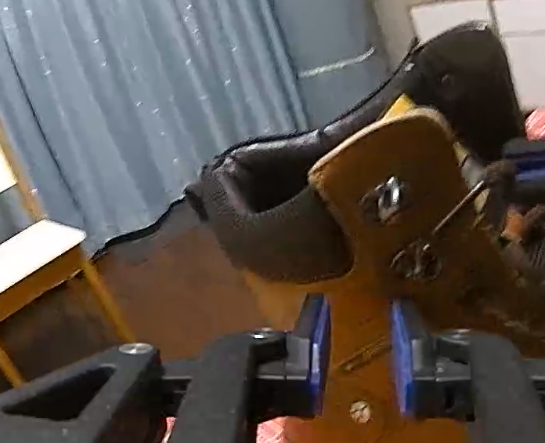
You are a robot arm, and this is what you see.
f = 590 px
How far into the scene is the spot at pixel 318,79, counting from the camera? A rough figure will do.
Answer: It's about 266 cm away.
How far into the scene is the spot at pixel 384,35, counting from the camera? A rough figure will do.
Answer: It's about 266 cm away.
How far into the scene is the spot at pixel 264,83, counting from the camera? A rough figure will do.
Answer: It's about 275 cm away.
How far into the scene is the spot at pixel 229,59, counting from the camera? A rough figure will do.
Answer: It's about 269 cm away.
